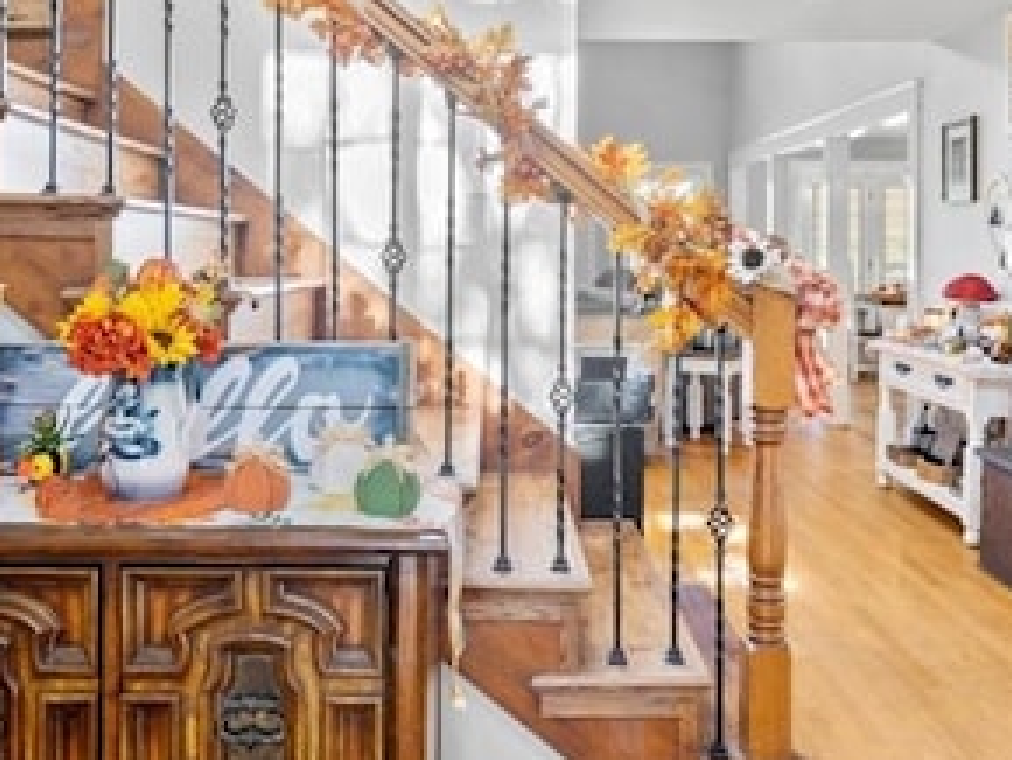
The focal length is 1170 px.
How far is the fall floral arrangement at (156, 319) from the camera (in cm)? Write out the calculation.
Edge pixels: (59, 343), (233, 292)
Real size: about 30.9 cm
Size in the image = sqrt((233 - 59)^2 + (343 - 292)^2) = 181 px
Depth = focal length * real size / size in the image = 1170 * 30.9 / 181 = 199.7 cm
